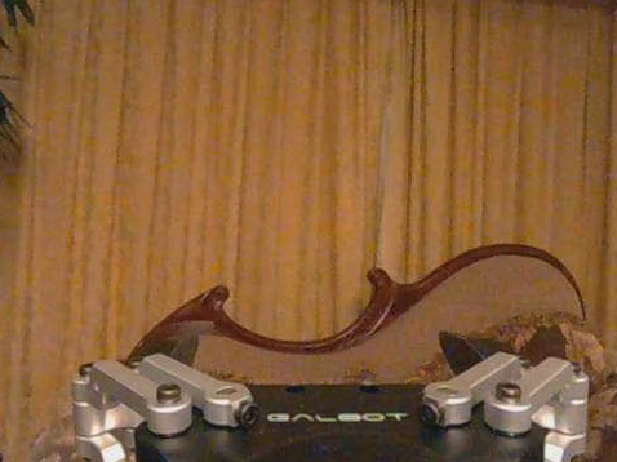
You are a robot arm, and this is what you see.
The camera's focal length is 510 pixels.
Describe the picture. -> A robot gripper marked GALBOT faces an ornate sofa with a curved, dark wood-trimmed back, in front of a golden pleated curtain, with some leaves at the upper left.
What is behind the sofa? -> A long pleated curtain.
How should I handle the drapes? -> Grip a fold gently, without yanking.
Camera distance of the surface at (116, 287)? -> 2.17 meters.
